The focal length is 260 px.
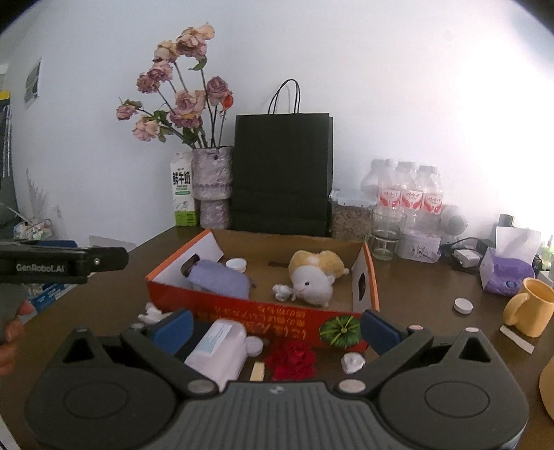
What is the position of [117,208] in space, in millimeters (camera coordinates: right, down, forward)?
(-738, -190, 1008)

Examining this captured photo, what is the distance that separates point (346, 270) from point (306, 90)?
19.84 inches

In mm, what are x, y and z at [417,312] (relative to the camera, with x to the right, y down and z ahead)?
(241, 108, 392)

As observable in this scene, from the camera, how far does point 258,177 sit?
0.645m

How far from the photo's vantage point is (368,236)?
619mm

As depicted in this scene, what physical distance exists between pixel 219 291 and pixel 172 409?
328 mm

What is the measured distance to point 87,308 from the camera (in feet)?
1.251

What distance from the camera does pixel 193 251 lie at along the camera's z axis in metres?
0.474

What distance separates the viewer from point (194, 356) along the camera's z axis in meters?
0.230

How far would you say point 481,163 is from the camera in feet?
1.739

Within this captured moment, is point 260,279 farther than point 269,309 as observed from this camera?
Yes

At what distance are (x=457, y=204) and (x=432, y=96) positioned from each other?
12.33 inches

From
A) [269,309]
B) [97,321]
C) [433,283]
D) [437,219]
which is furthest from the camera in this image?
[437,219]

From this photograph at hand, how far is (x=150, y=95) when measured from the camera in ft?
2.451

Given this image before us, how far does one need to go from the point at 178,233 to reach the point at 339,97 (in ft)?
1.985

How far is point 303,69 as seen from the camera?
1.932 ft

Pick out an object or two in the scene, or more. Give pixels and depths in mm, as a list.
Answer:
- white plastic bottle [218,350]: 244 mm
- orange open-topped cardboard box [263,312]: 316 mm

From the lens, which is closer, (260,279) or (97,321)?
(97,321)
